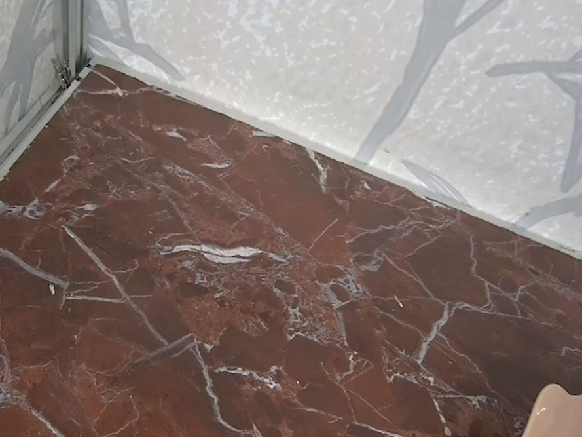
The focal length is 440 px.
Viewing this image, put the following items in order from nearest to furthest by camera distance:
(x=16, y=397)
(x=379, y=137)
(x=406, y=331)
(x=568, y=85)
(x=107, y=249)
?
(x=16, y=397) → (x=107, y=249) → (x=406, y=331) → (x=568, y=85) → (x=379, y=137)

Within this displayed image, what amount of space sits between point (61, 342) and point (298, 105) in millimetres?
388

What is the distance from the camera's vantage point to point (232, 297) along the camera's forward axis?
0.392 m

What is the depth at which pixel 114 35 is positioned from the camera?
530 mm

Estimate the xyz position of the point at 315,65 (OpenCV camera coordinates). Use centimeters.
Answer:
(2.1, -15.9, 53.9)

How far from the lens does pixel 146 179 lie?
1.422 ft

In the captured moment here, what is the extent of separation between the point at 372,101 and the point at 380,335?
25.6 cm

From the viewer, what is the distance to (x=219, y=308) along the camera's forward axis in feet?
1.246

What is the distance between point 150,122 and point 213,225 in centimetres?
14.5

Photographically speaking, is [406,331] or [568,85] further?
[568,85]

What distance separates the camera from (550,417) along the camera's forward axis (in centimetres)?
38.1

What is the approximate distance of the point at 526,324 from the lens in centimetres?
51.2

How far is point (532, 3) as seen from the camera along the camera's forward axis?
19.11 inches

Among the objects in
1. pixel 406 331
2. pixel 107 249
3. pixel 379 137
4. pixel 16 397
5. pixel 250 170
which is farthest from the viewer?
pixel 379 137

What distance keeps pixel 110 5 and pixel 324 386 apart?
1.508ft

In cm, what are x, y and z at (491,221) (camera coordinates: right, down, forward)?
(23.0, 0.7, 63.1)

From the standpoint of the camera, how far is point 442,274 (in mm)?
511

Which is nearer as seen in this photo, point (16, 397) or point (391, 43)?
point (16, 397)

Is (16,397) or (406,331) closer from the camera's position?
(16,397)

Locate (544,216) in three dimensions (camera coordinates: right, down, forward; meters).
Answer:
(0.283, 0.002, 0.631)

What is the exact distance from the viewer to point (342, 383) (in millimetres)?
386

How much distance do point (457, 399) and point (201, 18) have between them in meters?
0.441

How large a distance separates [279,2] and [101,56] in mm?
234
